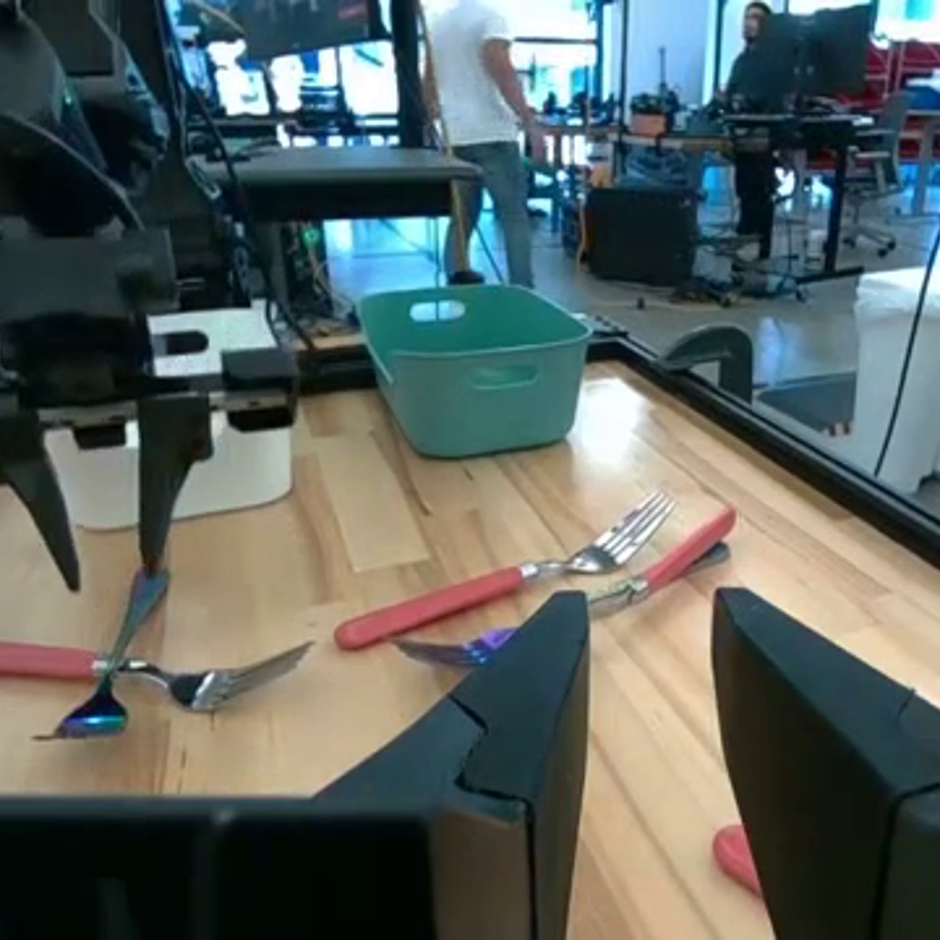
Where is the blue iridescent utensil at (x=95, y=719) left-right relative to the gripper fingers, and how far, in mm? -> 201 mm left.
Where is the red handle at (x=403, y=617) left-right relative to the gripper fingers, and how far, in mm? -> 95 mm left.
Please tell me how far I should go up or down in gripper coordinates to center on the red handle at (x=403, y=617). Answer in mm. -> 149 mm down.
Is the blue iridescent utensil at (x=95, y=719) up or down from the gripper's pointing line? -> Down.
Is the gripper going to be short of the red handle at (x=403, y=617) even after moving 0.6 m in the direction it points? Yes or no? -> No.
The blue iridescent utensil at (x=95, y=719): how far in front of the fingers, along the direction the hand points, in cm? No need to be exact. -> 18 cm.
